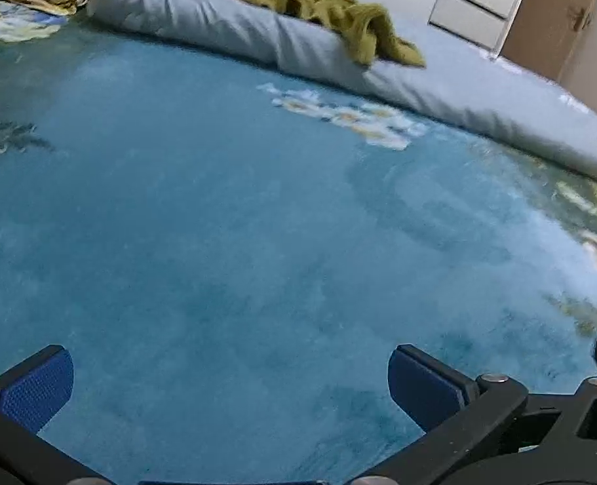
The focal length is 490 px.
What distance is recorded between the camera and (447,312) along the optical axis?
310mm

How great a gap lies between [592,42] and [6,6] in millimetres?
3350

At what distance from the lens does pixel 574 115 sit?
1.057 m

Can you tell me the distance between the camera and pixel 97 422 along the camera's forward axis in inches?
6.53

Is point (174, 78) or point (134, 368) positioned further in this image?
point (174, 78)

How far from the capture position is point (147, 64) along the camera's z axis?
505 mm

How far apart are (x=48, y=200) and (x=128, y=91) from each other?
20.8 cm

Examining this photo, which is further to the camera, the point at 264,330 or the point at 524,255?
the point at 524,255

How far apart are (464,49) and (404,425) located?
1.354 metres

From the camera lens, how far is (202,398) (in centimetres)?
19.5

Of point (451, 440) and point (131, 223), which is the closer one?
point (451, 440)

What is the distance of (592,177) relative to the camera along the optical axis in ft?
2.641

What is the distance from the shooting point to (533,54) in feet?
10.317

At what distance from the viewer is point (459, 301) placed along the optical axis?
12.86 inches

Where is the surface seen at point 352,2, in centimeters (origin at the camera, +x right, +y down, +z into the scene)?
(10.7, -42.9, 80.6)

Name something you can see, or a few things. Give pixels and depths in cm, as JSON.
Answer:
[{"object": "grey quilt", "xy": [458, 88], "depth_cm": 74.6}, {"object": "blue floral blanket", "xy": [163, 219], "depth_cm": 28.6}]

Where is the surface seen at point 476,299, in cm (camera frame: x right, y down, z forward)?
(12.9, 4.1, 33.6)

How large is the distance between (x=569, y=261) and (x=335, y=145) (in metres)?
0.274
